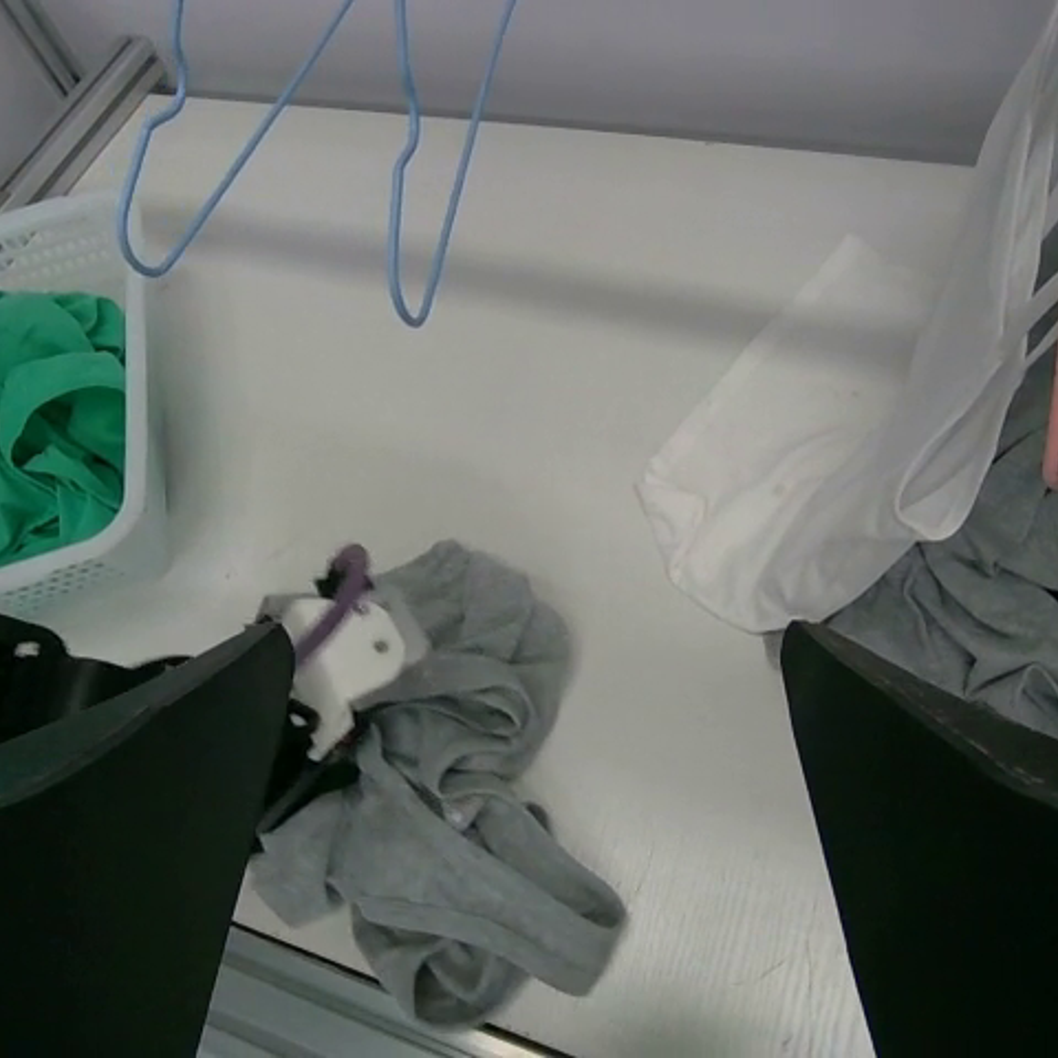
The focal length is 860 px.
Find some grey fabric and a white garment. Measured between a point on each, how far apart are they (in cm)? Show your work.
Grey fabric: pixel (472, 904), depth ≈ 44.3 cm
White garment: pixel (781, 516), depth ≈ 57.3 cm
Offset across the image ≈ 28.3 cm
Depth offset = 57.3 − 44.3 = 13.0 cm
Total distance = √(offset across the image² + depth offset²) = √(28.3² + 13.0²) = 31.1 cm
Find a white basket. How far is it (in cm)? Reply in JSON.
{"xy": [56, 247], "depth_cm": 70.0}
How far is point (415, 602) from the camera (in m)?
0.545
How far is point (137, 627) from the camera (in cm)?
60.6
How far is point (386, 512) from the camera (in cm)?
62.1
